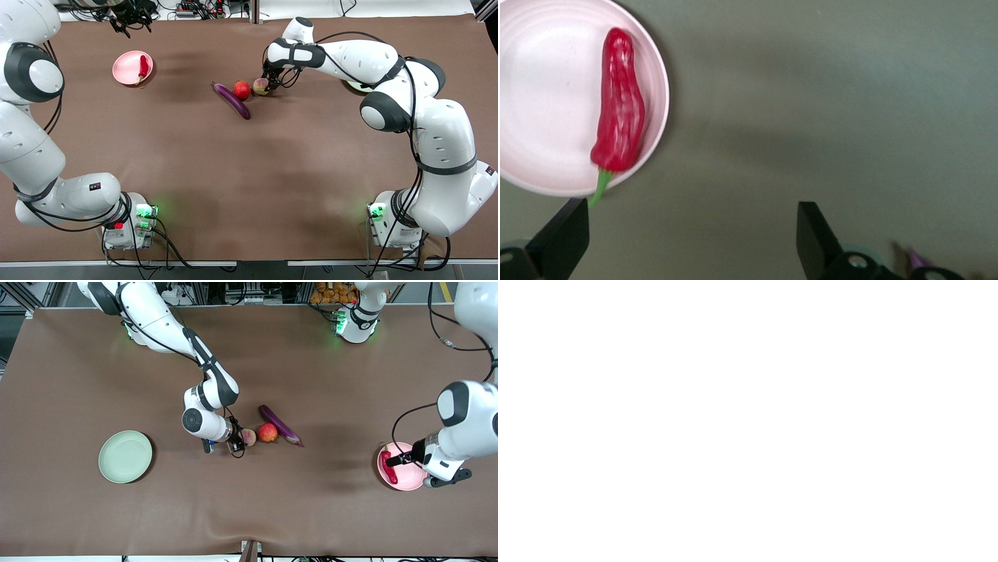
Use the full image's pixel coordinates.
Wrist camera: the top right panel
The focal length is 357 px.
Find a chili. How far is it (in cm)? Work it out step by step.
Pixel: (619, 102)
Edge pixels: (599, 116), (643, 122)
Span in the image = sqrt((643 - 599)**2 + (122 - 116)**2) = 44 px
True span ~ 4.1 cm
Depth = focal length * true span / span in the image = 357 * 4.1 / 44 = 33.3 cm
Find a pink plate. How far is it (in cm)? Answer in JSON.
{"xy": [512, 93], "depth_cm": 34.8}
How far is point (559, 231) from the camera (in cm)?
12.3
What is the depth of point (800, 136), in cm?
38.0
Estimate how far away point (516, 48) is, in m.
0.341
